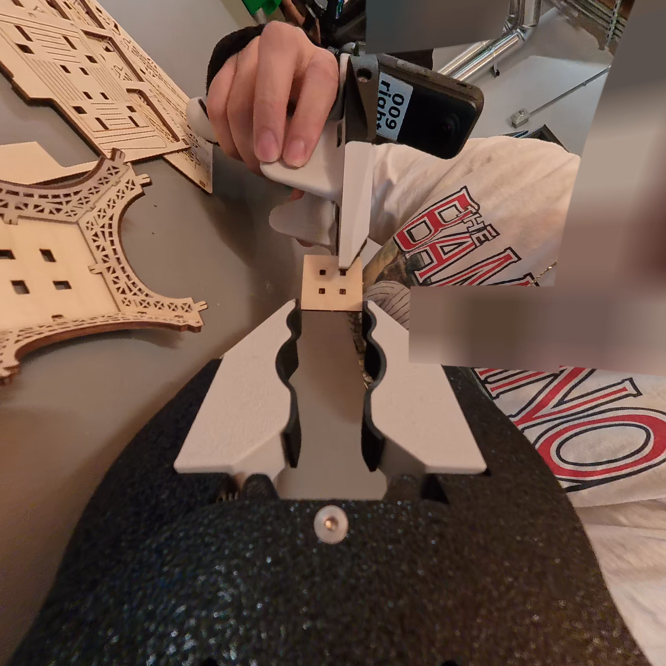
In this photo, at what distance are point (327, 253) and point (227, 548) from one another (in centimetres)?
35.4

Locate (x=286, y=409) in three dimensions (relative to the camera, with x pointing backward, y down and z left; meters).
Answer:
(-0.077, 0.021, 0.013)

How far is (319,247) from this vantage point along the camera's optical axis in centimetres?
35.4

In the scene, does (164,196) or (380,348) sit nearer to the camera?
(380,348)

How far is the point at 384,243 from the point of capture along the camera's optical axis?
42.5 centimetres

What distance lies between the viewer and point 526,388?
244mm

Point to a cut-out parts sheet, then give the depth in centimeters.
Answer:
(90,79), 14.1 centimeters

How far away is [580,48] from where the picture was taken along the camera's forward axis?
3.111 metres

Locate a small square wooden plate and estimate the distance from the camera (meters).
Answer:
(332, 284), 0.147 meters

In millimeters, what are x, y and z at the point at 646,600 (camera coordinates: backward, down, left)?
(-196, 187, -219)

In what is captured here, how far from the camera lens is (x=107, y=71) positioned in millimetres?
153

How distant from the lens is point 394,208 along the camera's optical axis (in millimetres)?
398

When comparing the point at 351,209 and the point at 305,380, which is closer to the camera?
the point at 351,209

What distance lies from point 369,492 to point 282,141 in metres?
0.254

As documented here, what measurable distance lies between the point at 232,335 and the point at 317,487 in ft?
0.355

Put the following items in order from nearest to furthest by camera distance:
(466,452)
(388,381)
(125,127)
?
(466,452), (388,381), (125,127)

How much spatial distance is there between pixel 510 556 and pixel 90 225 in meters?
0.160

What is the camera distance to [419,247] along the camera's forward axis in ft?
1.145

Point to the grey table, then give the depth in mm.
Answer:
(223, 235), 193 mm

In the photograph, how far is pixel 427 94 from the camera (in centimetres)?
19.4
